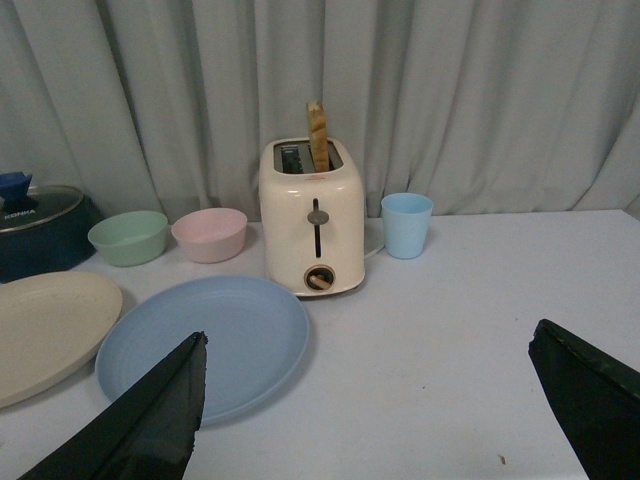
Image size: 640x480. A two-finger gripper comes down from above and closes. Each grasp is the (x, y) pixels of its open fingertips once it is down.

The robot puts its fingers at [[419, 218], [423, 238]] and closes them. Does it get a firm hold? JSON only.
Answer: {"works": true}

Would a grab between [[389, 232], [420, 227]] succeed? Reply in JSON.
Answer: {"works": false, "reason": "finger_hits_object"}

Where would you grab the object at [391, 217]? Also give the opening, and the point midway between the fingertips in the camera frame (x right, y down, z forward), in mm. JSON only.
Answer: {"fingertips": [[374, 223], [434, 230]], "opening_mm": 89, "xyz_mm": [124, -26, 592]}

